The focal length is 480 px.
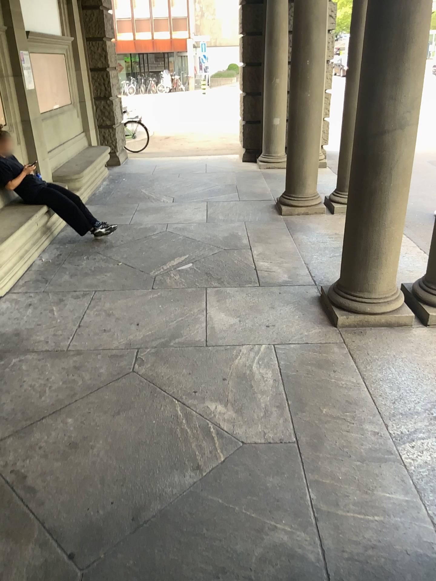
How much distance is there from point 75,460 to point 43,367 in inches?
37.8

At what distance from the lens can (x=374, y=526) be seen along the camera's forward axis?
212cm

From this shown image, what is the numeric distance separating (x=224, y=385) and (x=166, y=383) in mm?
378

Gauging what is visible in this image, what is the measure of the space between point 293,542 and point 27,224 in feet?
12.5

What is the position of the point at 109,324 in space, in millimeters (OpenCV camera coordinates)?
(-850, 318, 3811)

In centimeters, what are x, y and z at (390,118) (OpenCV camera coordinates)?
(114, -109, 318)

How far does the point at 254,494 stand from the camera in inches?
90.0

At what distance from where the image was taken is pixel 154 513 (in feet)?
7.21

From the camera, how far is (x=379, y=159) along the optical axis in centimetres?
329

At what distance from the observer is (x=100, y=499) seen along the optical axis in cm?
227

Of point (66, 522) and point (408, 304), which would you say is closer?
point (66, 522)

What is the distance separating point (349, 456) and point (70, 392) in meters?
1.69

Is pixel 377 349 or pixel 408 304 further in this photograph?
pixel 408 304

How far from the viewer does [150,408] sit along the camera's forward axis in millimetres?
2869

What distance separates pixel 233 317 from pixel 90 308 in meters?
1.21

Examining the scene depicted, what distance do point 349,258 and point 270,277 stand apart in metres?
1.10

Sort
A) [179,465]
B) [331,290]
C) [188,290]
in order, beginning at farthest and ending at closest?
[188,290] → [331,290] → [179,465]

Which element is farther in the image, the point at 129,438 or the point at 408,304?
the point at 408,304

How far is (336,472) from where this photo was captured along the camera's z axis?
240 cm

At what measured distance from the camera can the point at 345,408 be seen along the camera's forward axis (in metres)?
2.83

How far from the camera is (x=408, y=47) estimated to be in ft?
9.80

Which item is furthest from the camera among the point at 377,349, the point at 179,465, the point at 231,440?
the point at 377,349

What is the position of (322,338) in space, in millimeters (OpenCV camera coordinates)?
(776, 398, 3564)
